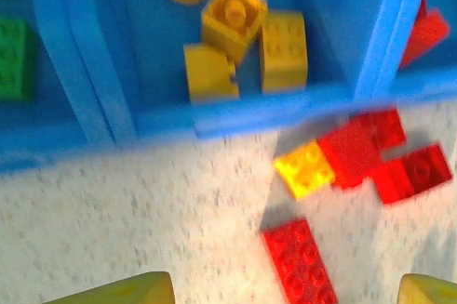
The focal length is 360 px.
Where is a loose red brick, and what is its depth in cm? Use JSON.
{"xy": [301, 267], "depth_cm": 23.9}
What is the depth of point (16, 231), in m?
0.225
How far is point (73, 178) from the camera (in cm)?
23.7
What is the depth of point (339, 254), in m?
0.267
